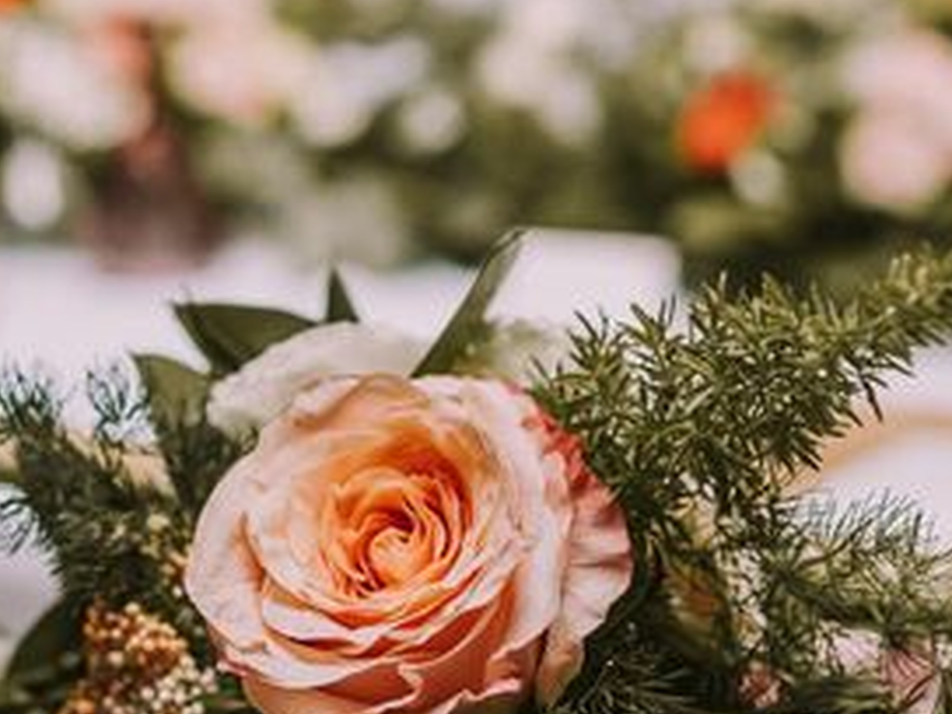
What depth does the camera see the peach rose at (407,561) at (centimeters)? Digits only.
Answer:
76.0
